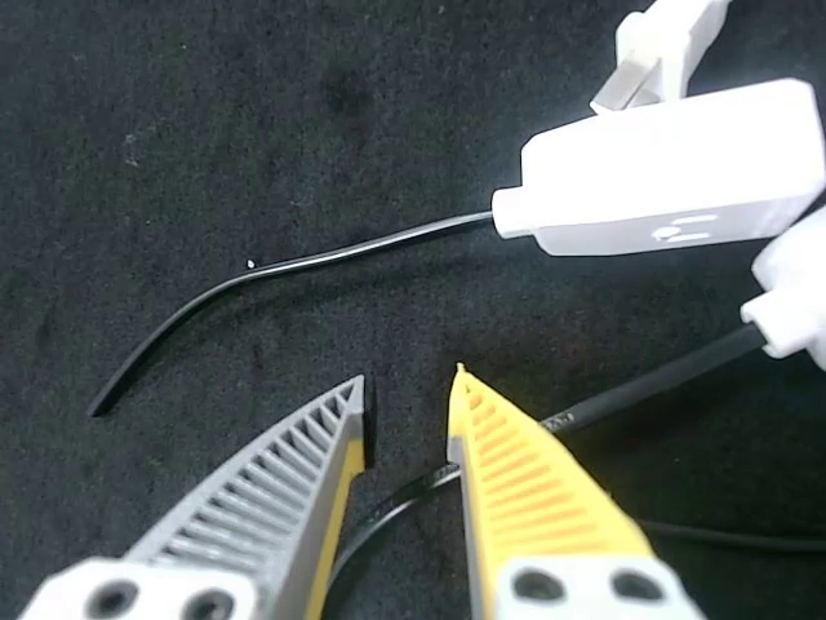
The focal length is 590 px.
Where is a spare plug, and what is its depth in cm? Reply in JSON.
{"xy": [658, 52], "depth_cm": 11.6}
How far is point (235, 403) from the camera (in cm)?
15.5
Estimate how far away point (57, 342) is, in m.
0.174
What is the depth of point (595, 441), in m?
0.128
